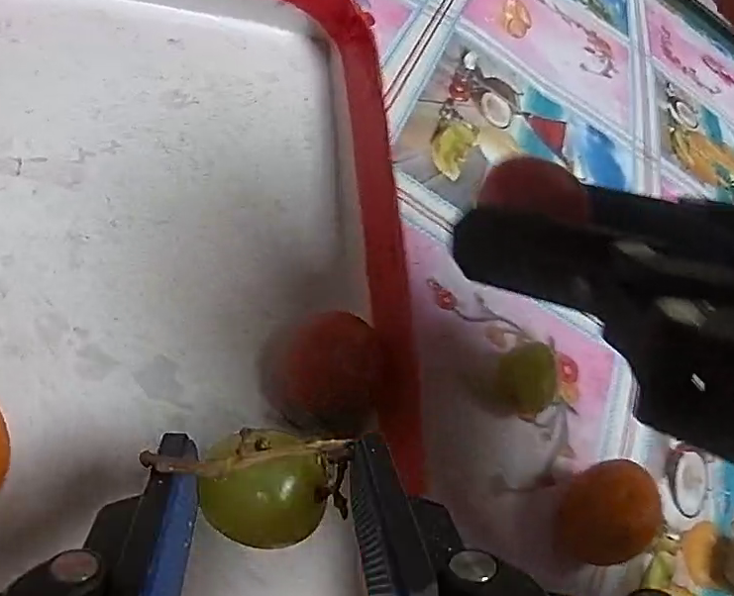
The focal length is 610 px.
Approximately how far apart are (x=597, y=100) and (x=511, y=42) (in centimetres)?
6.3

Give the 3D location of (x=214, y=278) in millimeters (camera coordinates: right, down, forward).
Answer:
(-46, -6, 181)

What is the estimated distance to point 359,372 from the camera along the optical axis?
160 millimetres

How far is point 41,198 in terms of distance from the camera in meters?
0.168

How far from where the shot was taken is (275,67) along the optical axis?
0.778 feet

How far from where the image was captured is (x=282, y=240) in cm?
19.8

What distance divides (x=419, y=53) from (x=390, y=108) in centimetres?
5.1

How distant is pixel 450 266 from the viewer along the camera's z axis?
0.228 meters

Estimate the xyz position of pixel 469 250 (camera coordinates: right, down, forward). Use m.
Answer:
(0.025, -0.011, 0.146)

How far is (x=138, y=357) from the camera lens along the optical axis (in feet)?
0.523

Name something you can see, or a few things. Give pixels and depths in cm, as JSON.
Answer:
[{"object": "small green fruit", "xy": [526, 376], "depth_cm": 19.5}, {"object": "green grape", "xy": [263, 500], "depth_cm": 10.6}, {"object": "patterned tablecloth", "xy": [569, 40], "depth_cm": 36.8}, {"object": "red fruit", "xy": [333, 356], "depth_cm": 15.9}]

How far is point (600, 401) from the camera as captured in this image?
0.735 ft

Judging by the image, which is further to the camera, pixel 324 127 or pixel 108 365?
pixel 324 127

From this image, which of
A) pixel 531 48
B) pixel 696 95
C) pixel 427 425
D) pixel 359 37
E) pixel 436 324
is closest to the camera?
pixel 427 425

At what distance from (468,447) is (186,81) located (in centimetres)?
16.6

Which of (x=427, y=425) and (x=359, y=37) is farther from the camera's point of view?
(x=359, y=37)

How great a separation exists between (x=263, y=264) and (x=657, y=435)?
17.1cm

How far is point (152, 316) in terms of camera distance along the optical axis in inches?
6.56
